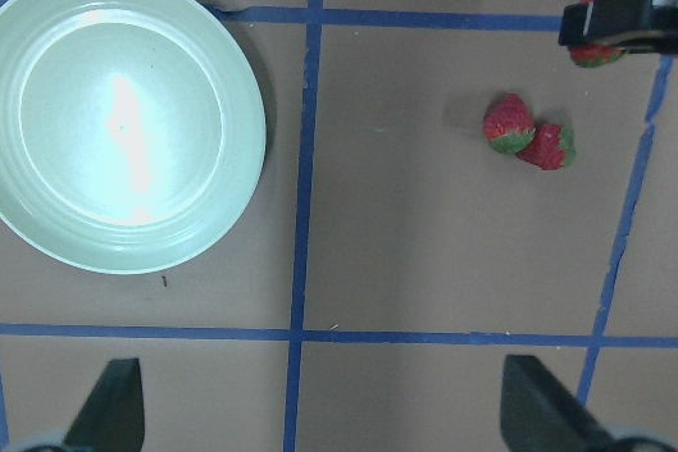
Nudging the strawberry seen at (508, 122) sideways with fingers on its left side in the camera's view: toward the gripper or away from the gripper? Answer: away from the gripper
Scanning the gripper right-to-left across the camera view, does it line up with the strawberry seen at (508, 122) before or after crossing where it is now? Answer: before
